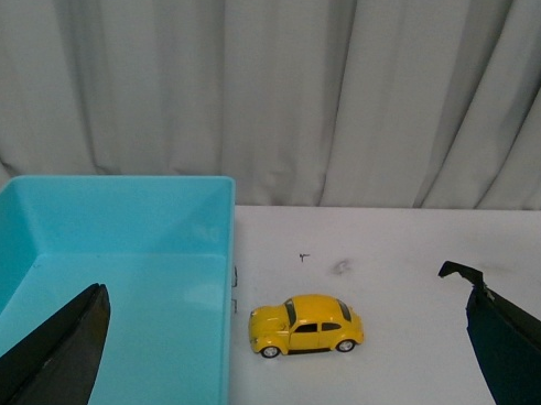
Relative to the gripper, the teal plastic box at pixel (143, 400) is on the left.
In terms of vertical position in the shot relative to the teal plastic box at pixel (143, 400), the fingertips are further up.
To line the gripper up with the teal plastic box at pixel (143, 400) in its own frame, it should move 0.087 m to the left and 0.253 m down.
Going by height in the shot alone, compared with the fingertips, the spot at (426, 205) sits higher.
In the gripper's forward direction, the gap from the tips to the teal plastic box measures 0.147 m.
